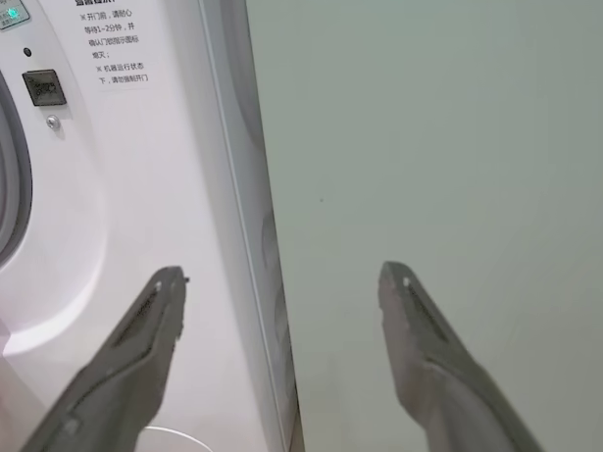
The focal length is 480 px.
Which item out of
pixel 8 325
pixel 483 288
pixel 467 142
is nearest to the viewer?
pixel 467 142

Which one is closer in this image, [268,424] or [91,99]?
[91,99]

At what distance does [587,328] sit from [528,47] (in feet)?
0.690

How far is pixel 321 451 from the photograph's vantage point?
18.59 inches

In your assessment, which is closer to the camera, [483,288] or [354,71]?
[354,71]

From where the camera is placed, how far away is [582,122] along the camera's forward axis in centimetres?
25.3

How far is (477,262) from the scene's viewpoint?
1.034ft

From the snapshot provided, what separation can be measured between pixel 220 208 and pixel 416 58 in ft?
0.496

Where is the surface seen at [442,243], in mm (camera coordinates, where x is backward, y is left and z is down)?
(-309, -90, 12)

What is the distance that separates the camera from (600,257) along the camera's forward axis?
0.995 ft

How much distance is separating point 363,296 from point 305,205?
0.086m

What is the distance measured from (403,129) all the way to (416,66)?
0.036 m

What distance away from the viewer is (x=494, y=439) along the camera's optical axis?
0.223ft

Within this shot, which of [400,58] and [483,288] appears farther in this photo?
[483,288]

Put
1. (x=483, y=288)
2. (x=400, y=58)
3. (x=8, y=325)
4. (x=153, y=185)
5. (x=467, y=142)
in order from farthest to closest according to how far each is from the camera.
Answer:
(x=8, y=325) > (x=483, y=288) > (x=153, y=185) > (x=467, y=142) > (x=400, y=58)

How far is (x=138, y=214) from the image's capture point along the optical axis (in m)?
0.314

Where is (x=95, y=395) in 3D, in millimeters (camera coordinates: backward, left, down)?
(-70, 30, 25)

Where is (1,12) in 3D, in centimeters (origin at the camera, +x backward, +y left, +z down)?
(-26.0, 17.5, -12.5)

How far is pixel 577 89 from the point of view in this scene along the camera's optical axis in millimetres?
244

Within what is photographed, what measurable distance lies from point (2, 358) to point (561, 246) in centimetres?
48.4

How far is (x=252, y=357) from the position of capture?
0.400 m

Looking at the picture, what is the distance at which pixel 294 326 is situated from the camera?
36.9 cm

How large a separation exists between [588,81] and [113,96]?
254mm
